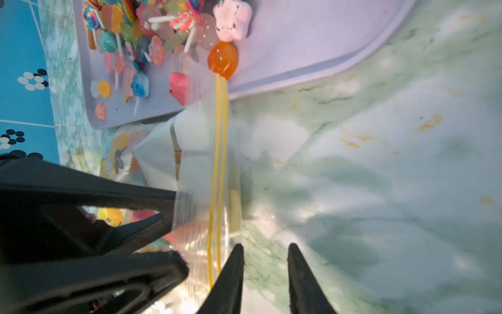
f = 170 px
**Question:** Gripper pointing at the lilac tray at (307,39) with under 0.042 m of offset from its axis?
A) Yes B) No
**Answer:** B

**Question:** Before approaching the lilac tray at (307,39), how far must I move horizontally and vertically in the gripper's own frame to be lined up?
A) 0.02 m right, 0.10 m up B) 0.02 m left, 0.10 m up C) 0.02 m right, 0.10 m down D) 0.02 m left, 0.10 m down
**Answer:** A

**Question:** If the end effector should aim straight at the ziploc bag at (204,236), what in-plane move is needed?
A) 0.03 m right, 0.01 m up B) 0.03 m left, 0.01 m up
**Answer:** B

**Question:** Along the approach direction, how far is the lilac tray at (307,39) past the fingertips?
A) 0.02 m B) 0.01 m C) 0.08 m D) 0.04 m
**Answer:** D

